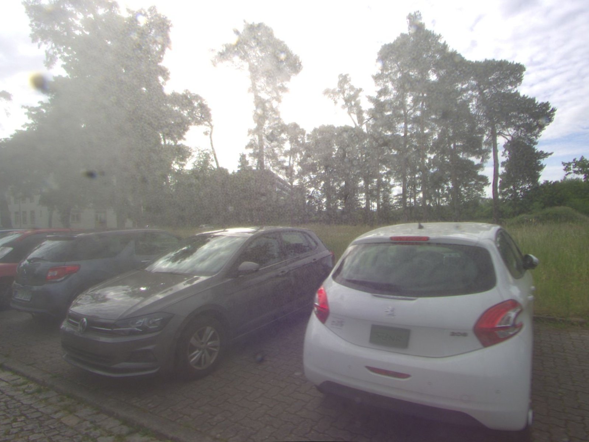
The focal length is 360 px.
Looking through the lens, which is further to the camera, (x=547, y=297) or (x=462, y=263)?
(x=547, y=297)

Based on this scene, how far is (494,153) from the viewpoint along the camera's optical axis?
132ft

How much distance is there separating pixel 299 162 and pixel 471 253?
174 ft

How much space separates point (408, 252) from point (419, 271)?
0.53ft

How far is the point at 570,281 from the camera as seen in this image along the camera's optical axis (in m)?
6.27

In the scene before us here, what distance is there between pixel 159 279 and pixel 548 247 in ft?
32.3

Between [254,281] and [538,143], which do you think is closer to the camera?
[254,281]

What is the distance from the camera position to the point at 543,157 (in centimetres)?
3817

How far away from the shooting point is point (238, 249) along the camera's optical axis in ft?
14.5

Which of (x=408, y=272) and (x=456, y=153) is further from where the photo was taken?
(x=456, y=153)

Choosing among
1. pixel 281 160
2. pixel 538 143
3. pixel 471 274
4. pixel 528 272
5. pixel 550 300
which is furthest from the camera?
pixel 281 160

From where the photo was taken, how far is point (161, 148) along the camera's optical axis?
30974 millimetres

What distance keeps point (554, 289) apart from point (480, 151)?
144 ft

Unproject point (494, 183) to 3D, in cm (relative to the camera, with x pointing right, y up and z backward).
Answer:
(2280, 416, -4032)

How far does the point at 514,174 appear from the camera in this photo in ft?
127

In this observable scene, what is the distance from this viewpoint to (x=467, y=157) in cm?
4508

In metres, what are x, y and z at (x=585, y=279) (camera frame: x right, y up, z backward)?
(5.47, -1.05, -6.52)

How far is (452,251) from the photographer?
2592mm

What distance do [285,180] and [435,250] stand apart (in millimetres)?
59765

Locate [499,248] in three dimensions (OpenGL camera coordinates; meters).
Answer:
(1.58, -0.21, -2.72)

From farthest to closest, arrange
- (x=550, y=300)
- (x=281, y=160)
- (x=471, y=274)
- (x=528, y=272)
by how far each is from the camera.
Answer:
1. (x=281, y=160)
2. (x=550, y=300)
3. (x=528, y=272)
4. (x=471, y=274)

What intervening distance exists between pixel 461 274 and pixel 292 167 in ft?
179

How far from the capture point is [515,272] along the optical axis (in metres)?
2.78
